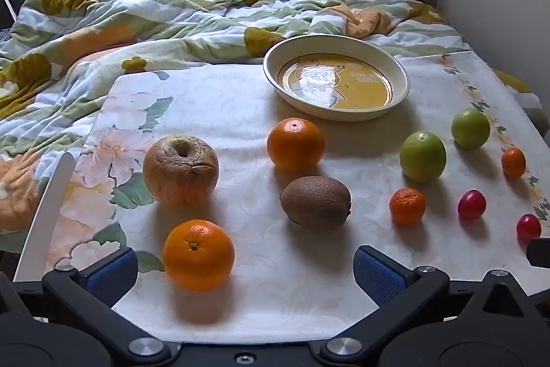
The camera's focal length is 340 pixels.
Q1. If the kiwi stays put and the wrinkled apple is nudged so they separate, which way is the wrinkled apple nudged, left or right, as the camera sees it?
A) left B) right
A1. A

Q2. Suppose the image is cut down the middle and the two halves trade places. Would the wrinkled apple then sit in the left-hand half?
A) no B) yes
A2. A

